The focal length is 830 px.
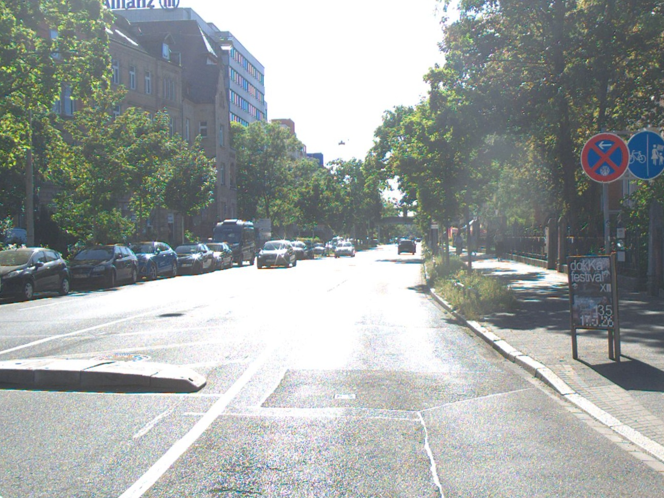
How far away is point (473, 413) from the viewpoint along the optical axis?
25.4ft

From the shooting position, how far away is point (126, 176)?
34.0 m

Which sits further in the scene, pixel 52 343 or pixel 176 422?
pixel 52 343

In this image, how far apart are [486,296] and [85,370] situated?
10.5 meters

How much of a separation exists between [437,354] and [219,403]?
14.3 ft

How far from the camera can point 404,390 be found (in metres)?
8.76

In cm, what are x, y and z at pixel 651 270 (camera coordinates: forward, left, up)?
(1828, -714, -45)

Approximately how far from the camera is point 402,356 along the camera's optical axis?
1133 centimetres

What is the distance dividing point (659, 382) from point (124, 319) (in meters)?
10.6

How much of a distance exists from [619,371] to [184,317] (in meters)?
9.24

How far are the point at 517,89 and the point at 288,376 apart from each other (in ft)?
62.7

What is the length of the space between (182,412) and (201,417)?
0.40 metres

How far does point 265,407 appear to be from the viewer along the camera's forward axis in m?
8.00

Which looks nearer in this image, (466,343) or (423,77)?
(466,343)

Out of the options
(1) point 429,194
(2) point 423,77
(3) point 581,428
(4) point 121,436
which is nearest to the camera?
(4) point 121,436

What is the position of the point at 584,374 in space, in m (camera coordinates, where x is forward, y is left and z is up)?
(9.36, -2.87, -1.36)

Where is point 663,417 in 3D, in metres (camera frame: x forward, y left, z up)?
(7.26, -2.93, -1.42)

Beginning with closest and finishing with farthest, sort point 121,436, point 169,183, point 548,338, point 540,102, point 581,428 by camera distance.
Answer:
1. point 121,436
2. point 581,428
3. point 548,338
4. point 540,102
5. point 169,183

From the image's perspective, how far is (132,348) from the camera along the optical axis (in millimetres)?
11901

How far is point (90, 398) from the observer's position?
27.3 feet

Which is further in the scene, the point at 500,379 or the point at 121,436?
the point at 500,379

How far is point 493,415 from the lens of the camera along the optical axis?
7.50 meters

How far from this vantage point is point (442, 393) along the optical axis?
848 cm
